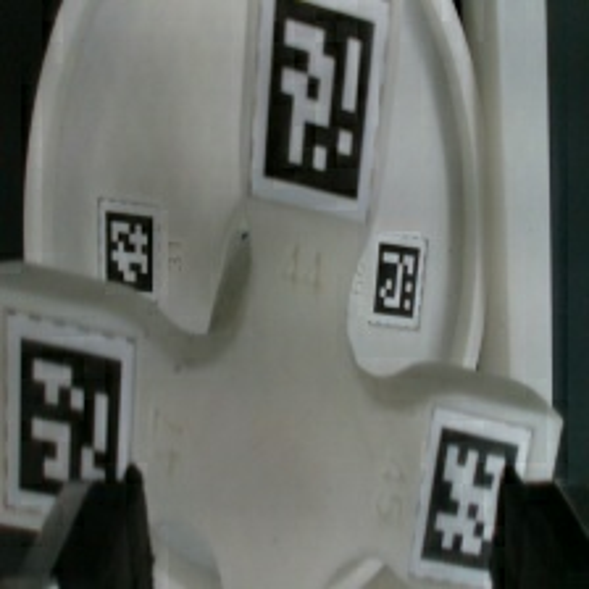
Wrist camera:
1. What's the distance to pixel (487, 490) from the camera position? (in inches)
3.8 inches
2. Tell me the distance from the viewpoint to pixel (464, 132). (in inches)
7.3 inches
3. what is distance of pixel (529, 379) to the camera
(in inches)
7.3 inches
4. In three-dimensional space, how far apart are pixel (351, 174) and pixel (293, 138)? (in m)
0.012 meters
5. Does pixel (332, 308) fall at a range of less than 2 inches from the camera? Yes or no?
no
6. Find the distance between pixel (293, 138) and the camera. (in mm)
80 millimeters
